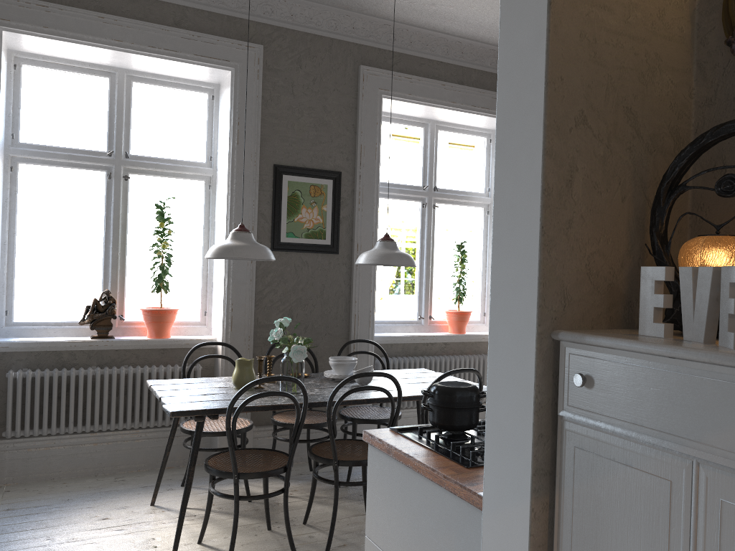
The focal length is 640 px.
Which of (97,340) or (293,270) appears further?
(293,270)

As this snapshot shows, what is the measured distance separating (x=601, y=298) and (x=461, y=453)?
2.42 feet

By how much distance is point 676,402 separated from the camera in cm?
108

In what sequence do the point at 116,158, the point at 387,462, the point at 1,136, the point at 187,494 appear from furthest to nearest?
the point at 116,158
the point at 1,136
the point at 187,494
the point at 387,462

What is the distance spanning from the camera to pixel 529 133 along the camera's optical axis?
4.57 ft

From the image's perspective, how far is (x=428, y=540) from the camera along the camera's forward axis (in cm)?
182

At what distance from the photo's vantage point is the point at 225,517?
11.7 feet

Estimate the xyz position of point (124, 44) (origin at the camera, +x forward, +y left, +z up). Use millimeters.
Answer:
(4047, 1722, 1469)

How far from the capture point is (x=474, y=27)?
484 cm

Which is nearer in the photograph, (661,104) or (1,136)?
(661,104)

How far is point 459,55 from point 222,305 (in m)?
2.77

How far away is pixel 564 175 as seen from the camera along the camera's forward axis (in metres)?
1.37

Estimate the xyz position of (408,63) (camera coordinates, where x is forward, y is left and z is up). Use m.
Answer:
(5.02, -0.11, 1.67)

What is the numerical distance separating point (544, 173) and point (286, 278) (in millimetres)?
3431

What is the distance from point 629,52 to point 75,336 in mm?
4023

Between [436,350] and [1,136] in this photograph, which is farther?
[436,350]

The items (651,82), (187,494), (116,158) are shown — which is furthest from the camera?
(116,158)

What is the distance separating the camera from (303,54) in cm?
462

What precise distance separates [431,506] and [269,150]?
327 cm

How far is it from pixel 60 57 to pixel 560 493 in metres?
4.30

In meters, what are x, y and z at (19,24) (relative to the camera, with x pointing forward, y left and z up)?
(3.78, 2.23, 1.49)

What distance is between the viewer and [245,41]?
4428mm

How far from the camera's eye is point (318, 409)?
4.72m
